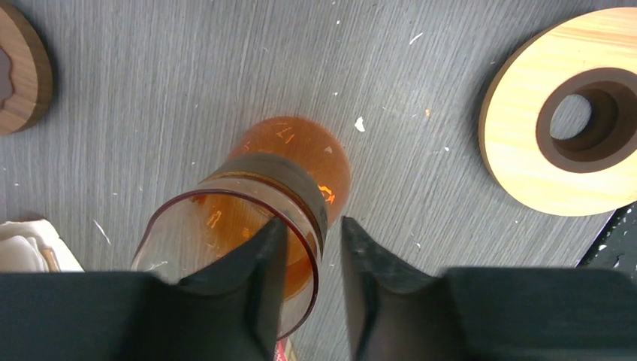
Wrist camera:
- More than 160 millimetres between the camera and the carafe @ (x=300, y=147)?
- Yes
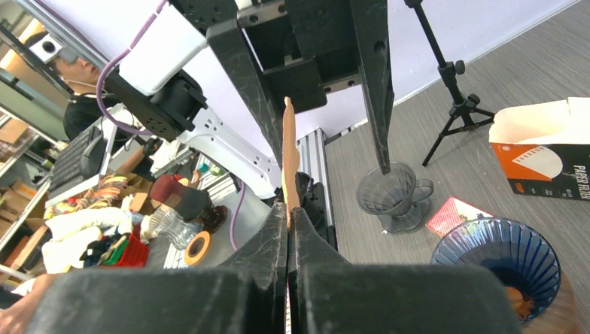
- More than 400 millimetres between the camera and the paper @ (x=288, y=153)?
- No
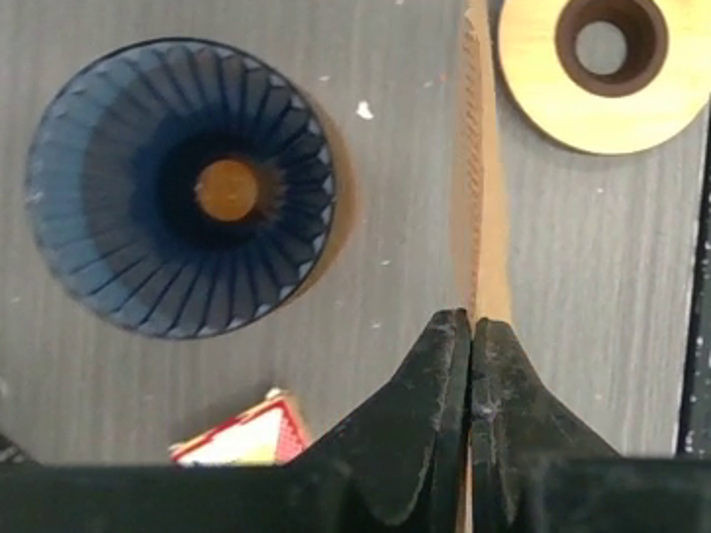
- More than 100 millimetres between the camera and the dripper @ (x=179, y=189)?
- Yes
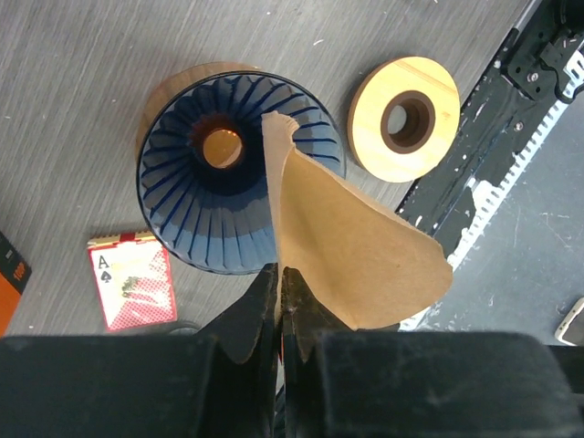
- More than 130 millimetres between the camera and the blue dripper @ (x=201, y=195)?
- Yes
